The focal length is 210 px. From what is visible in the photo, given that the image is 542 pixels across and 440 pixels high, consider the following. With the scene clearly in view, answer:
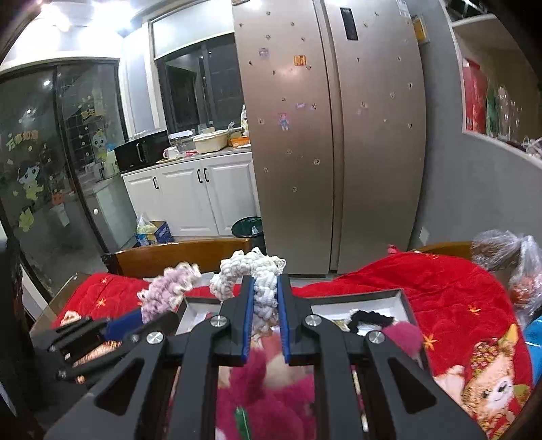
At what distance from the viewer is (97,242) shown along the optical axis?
1423mm

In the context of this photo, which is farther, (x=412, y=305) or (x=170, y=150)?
(x=170, y=150)

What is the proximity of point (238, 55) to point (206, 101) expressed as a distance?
3.553 feet

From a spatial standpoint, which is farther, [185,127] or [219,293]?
[185,127]

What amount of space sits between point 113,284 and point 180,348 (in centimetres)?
43.3

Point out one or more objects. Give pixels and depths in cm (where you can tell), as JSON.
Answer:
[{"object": "shallow white-walled tray", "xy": [401, 298], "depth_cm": 22.6}, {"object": "black scrunchie", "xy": [368, 318], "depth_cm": 22.1}, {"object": "cream-white crochet scrunchie", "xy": [249, 271]}]

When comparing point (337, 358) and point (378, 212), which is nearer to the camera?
point (337, 358)

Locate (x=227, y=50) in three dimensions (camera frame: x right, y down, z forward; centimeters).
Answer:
(-33.3, -155.0, 132.6)

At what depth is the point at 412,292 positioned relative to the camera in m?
0.253

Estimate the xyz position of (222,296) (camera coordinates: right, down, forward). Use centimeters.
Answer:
(-3.2, 5.2, 14.7)

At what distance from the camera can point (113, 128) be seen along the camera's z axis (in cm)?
154.2

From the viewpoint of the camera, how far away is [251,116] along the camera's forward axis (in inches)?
33.99

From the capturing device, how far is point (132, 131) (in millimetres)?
1692

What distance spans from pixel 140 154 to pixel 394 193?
6.090 ft

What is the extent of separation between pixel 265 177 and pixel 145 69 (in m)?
1.785

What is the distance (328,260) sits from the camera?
1231 millimetres

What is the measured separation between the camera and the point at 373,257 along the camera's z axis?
45.18 inches

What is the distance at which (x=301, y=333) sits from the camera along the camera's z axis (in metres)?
0.075
